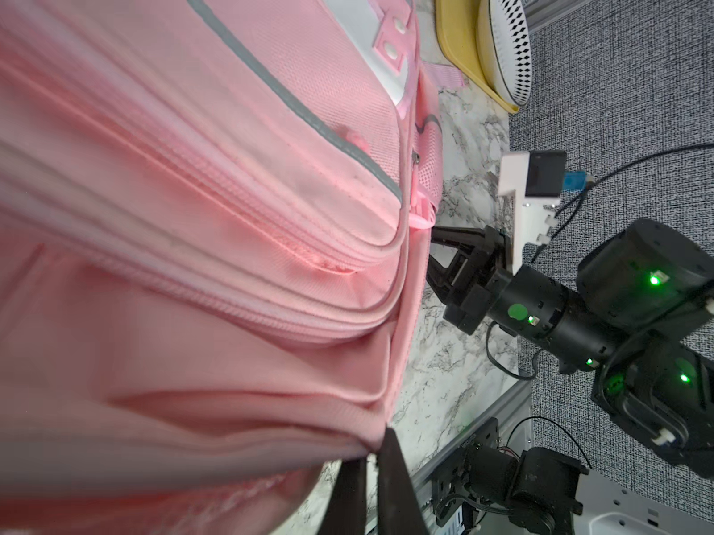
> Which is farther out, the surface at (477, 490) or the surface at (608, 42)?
The surface at (608, 42).
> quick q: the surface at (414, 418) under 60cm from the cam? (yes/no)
Yes.
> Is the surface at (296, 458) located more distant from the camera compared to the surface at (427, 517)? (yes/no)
No.
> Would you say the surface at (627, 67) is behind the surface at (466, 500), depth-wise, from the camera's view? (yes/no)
Yes.
